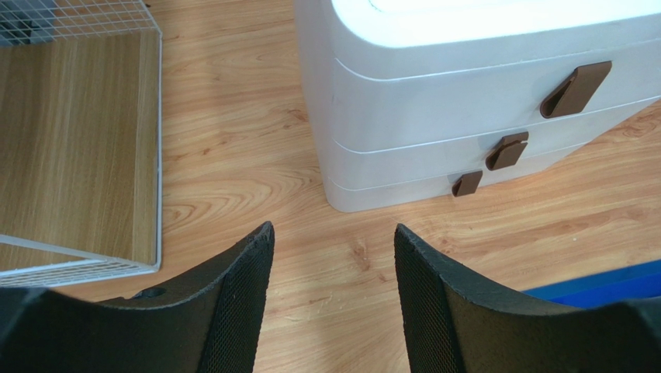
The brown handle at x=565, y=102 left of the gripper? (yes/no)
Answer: No.
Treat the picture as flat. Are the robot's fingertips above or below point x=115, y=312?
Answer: Above.
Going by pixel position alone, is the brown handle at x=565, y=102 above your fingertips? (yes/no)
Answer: Yes.
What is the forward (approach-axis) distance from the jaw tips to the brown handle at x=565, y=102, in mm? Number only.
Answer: 78
